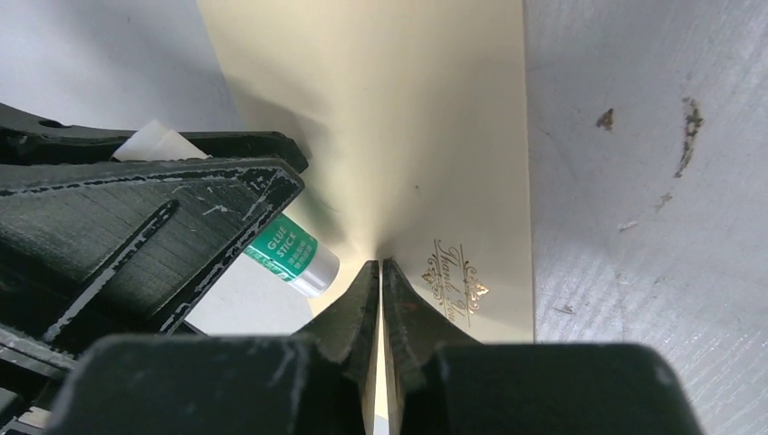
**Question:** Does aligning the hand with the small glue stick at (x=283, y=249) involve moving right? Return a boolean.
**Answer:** false

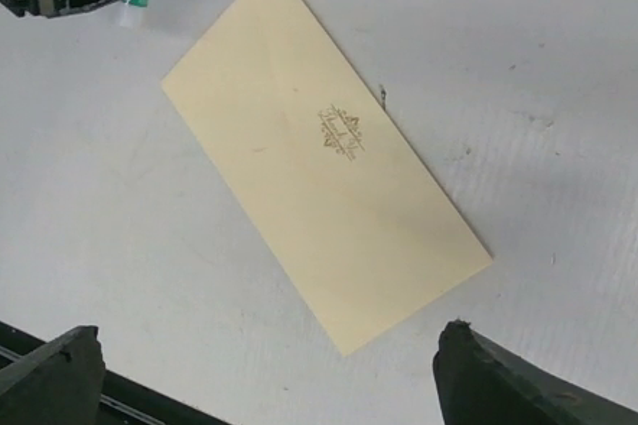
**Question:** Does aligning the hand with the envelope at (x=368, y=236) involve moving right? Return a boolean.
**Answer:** true

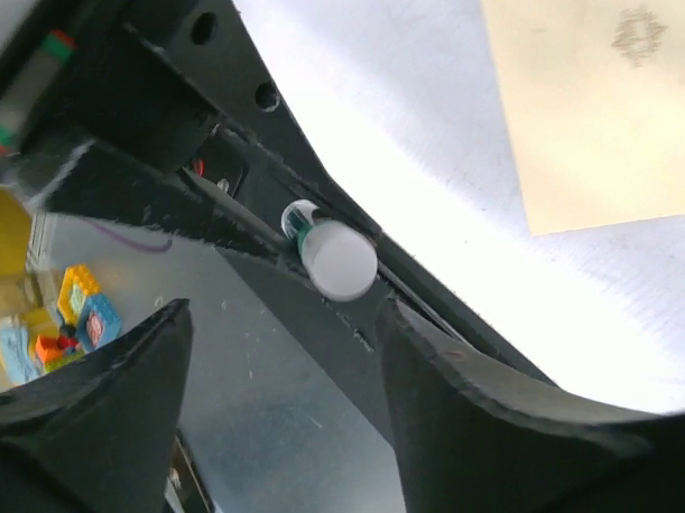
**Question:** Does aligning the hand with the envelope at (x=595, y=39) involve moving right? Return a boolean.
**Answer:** true

